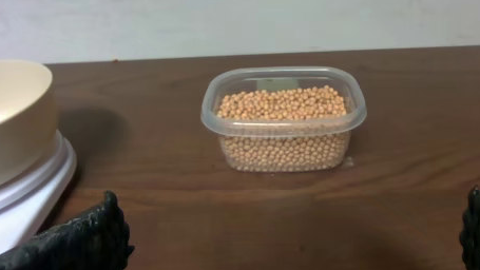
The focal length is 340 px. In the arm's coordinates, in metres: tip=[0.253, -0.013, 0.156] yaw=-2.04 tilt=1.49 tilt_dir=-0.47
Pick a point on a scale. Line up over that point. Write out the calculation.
Scale: at (0, 218)
Spot straight below the gripper: below the image
Offset right in the image ≈ -0.240 m
Offset up in the image ≈ 0.130 m
Image right, in the arm's axes = (cos(yaw), sin(yaw)) = (cos(-2.04), sin(-2.04)) = (-0.452, -0.892)
Image up, in the arm's axes = (-sin(yaw), cos(yaw)) = (0.892, -0.452)
Move = offset right · image right + offset up · image up = -0.240 · (-0.452, -0.892) + 0.130 · (0.892, -0.452) = (0.224, 0.155) m
New position = tip + move = (0.253, -0.013) + (0.224, 0.155) = (0.477, 0.142) m
Distance to move = √(0.224² + 0.155²) = 0.272 m
Lined up before the move (within 0.02 m)? 0.272 ≥ 0.02, so no
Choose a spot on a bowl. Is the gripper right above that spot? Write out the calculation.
Bowl: at (4, 104)
Spot straight below the gripper: below the image
Offset right in the image ≈ -0.298 m
Offset up in the image ≈ 0.241 m
Image right, in the arm's axes = (cos(yaw), sin(yaw)) = (cos(-2.04), sin(-2.04)) = (-0.452, -0.892)
Image up, in the arm's axes = (-sin(yaw), cos(yaw)) = (0.892, -0.452)
Move = offset right · image right + offset up · image up = -0.298 · (-0.452, -0.892) + 0.241 · (0.892, -0.452) = (0.350, 0.157) m
New position = tip + move = (0.253, -0.013) + (0.350, 0.157) = (0.603, 0.144) m
Distance to move = √(0.350² + 0.157²) = 0.384 m
Lined up (within 0.02 m)? 0.384 ≥ 0.02, so no
